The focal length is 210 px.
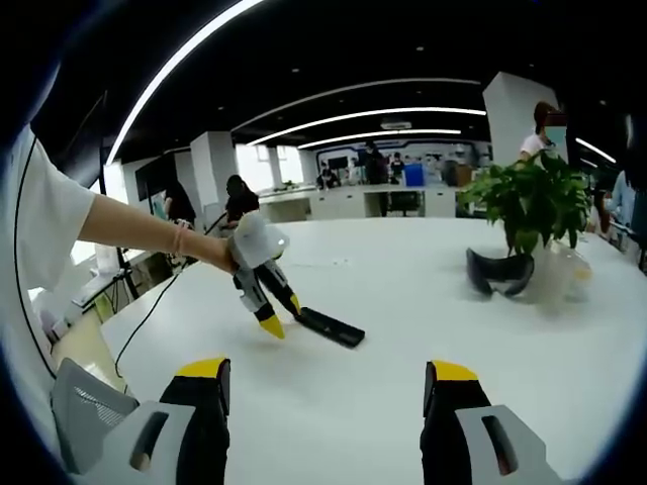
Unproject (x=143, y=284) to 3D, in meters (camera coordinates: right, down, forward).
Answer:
(-2.077, 0.289, 1.777)

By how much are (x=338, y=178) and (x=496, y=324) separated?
3618 millimetres

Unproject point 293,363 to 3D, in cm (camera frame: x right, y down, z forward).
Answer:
(-5.0, 16.6, 31.0)

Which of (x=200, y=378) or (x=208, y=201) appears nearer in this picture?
(x=200, y=378)

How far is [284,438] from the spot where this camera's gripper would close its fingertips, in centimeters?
18.2

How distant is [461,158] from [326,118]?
3182 millimetres

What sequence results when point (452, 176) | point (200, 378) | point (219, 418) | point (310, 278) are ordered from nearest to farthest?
1. point (219, 418)
2. point (200, 378)
3. point (310, 278)
4. point (452, 176)

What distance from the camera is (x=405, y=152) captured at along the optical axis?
172.04 inches

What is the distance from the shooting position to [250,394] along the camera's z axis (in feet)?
0.835

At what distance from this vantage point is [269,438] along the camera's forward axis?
18.8 centimetres

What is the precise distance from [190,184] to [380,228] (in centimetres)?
386.1

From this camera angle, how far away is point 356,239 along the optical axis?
0.826 m

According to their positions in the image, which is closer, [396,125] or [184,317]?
[184,317]

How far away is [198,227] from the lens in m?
2.480

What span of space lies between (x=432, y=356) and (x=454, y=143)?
17.357 feet

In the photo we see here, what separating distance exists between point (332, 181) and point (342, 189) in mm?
768

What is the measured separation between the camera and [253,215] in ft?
0.912

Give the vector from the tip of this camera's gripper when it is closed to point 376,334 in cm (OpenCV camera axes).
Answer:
(7.8, 7.5, 21.8)

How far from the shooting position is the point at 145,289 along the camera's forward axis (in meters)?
1.765

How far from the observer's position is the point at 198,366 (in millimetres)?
85

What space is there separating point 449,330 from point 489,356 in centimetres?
9.2

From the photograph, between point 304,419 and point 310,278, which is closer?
point 304,419

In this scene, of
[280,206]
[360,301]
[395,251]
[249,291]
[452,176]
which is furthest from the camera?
[280,206]

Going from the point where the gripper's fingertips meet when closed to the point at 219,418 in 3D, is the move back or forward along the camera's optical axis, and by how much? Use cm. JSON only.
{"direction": "back", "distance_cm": 7.2}

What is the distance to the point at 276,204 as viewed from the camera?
3105mm

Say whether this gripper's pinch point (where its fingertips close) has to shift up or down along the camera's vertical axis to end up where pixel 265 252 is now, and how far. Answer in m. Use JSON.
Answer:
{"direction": "up", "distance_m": 0.065}

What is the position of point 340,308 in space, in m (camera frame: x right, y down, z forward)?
(0.032, 0.102, 0.432)
